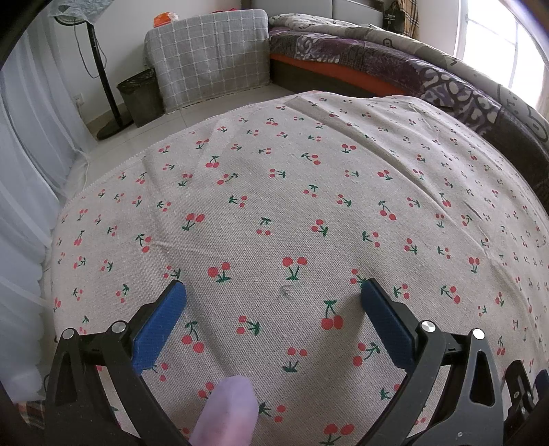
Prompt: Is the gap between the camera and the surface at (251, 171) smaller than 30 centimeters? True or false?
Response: true

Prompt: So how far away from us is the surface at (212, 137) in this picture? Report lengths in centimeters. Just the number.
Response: 20.3

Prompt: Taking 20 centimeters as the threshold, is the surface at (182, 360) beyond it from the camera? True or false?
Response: false

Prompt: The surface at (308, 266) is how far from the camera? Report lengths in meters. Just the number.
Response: 0.119

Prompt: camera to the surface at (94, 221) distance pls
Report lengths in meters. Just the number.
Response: 0.147

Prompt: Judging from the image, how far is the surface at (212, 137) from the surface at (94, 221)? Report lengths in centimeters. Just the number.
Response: 14.9

